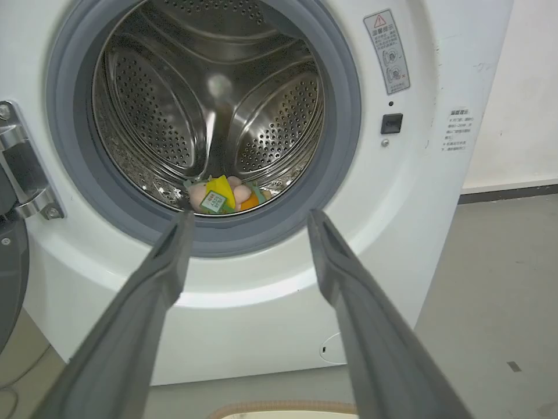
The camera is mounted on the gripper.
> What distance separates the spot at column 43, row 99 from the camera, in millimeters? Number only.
265
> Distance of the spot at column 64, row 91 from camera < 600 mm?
yes
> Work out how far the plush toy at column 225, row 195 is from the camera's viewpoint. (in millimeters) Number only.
502
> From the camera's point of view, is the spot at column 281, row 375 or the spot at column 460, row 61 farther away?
spot at column 281, row 375
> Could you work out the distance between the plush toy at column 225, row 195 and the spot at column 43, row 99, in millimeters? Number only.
291
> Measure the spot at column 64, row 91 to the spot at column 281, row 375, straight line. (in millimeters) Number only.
578
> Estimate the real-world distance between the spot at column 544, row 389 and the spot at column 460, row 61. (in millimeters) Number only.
620
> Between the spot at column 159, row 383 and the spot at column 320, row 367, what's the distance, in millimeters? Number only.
309
